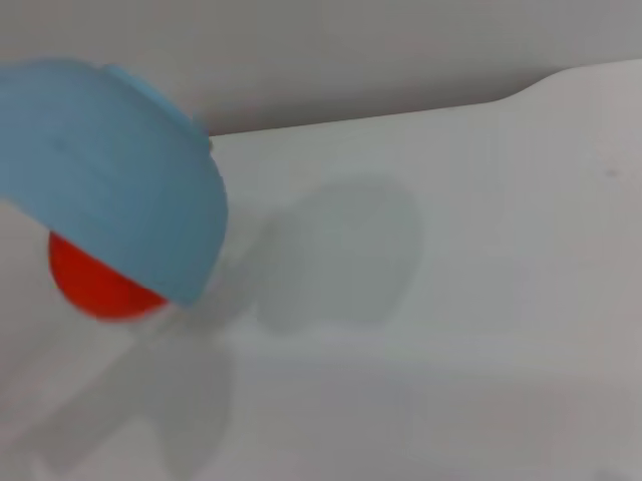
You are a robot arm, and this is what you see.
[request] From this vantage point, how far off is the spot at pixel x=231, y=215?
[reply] 524 mm from the camera.
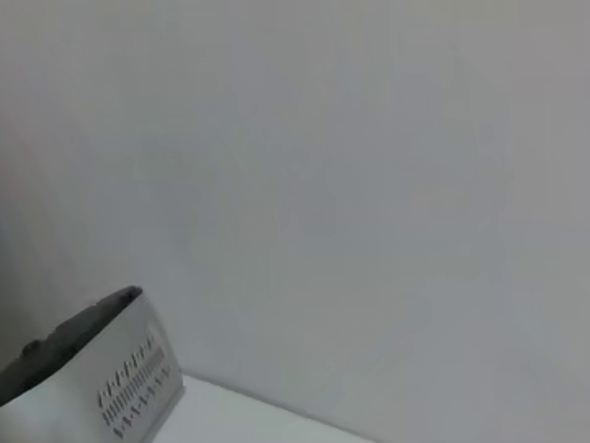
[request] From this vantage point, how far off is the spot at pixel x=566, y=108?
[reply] 478 mm from the camera.
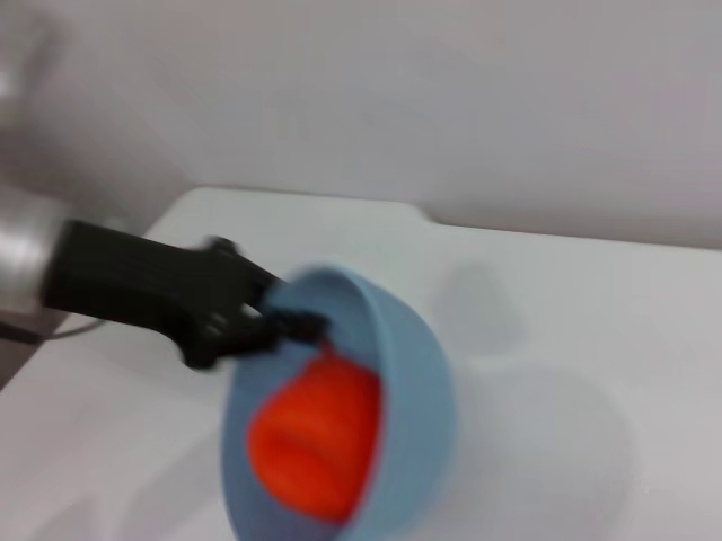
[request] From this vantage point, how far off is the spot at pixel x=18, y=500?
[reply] 620 mm from the camera.
